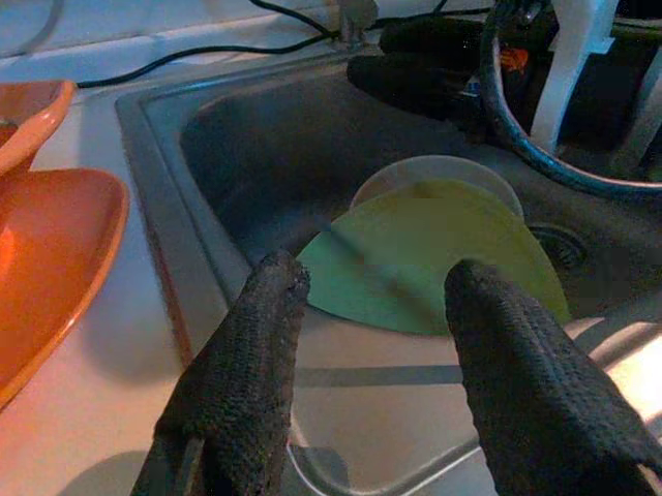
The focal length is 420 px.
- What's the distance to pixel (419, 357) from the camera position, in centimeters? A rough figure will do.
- Looks like 14 centimeters.
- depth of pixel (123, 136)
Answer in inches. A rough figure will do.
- Its depth is about 12 inches.
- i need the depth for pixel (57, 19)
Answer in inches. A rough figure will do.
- 15 inches, roughly.
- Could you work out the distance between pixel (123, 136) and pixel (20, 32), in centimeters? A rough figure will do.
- Estimated: 18 centimeters.
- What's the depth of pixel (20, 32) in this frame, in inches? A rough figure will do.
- That's 15 inches.
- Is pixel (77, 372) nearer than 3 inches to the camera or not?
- No
